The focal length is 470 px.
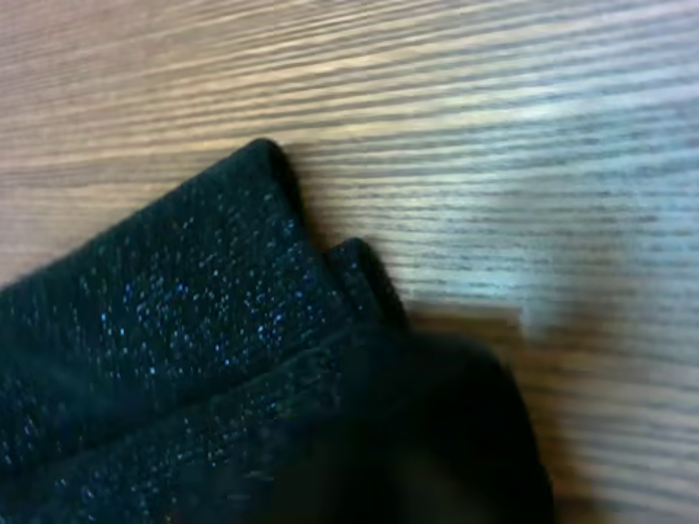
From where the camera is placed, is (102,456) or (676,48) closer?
(676,48)

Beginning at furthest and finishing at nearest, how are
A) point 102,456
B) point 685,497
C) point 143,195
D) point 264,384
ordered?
1. point 143,195
2. point 102,456
3. point 264,384
4. point 685,497

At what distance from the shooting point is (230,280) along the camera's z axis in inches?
5.88

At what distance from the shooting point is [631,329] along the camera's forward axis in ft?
0.37

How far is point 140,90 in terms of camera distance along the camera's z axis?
0.18 m

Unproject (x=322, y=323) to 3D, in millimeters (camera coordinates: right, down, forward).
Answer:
(-8, 18, 137)

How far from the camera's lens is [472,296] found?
5.15 inches

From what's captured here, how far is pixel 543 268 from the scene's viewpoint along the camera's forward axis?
0.12 m

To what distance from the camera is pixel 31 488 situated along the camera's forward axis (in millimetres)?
178

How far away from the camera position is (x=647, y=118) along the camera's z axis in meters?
0.11

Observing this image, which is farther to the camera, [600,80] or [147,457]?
[147,457]

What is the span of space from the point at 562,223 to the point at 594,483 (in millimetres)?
66

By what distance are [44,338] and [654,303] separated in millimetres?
202

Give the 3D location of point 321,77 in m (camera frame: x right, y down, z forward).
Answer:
(-0.009, -0.059, 0.152)

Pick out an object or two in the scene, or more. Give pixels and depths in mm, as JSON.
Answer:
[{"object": "softer pale sheen", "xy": [586, 146], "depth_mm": 119}]

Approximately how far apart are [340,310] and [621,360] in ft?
0.24

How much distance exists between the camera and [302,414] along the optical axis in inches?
5.14

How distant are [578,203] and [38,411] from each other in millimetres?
201
